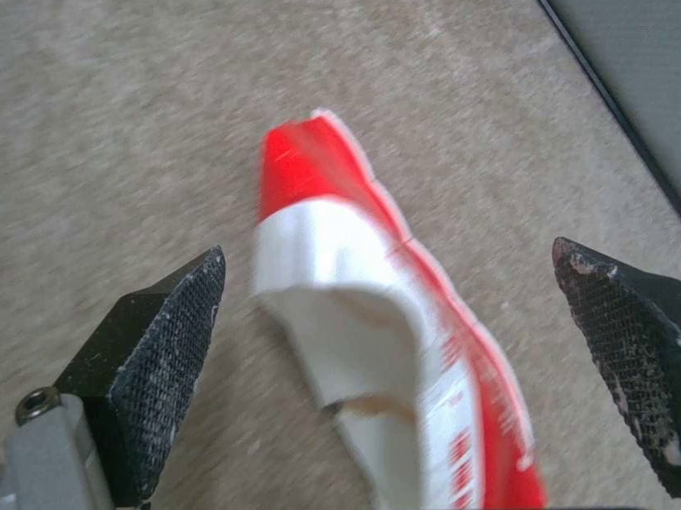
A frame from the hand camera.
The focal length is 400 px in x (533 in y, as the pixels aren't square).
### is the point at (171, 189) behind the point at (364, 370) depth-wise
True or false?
True.

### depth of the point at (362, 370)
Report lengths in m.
About 0.148 m.

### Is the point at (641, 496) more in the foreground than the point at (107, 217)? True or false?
False.

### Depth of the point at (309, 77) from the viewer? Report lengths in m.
About 0.250 m.

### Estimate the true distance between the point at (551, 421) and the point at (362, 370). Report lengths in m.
About 0.170 m.

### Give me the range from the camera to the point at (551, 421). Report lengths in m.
About 0.249 m.

